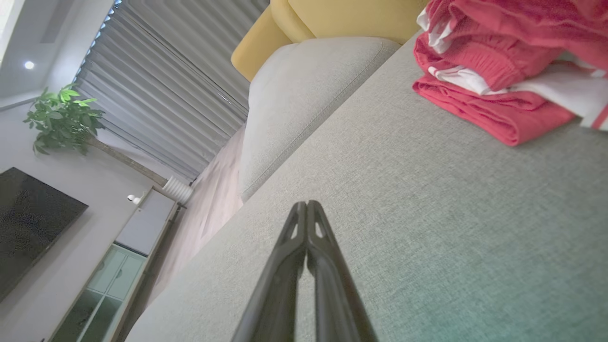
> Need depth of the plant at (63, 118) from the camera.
Roughly 96.3 inches.
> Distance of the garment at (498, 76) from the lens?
Roughly 5.5 inches.
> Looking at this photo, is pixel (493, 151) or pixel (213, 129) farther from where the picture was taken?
Pixel (213, 129).
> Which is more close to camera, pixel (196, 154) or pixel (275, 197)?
Pixel (275, 197).
